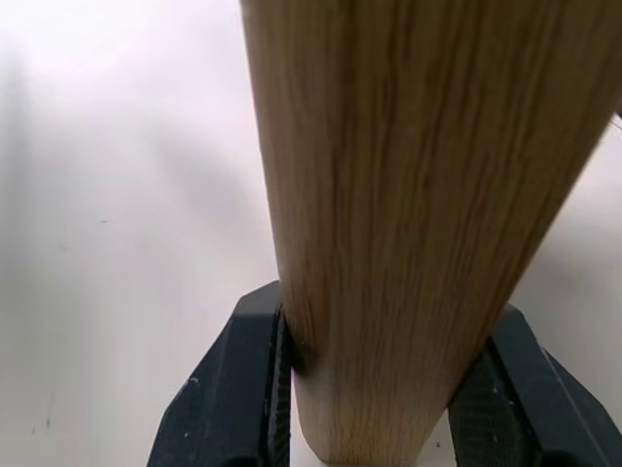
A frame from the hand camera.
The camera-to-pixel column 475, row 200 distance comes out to 2 inches.
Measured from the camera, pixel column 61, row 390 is 5 inches away.
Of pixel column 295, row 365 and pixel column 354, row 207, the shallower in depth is pixel column 354, row 207.
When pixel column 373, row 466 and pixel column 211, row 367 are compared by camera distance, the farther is pixel column 373, row 466.
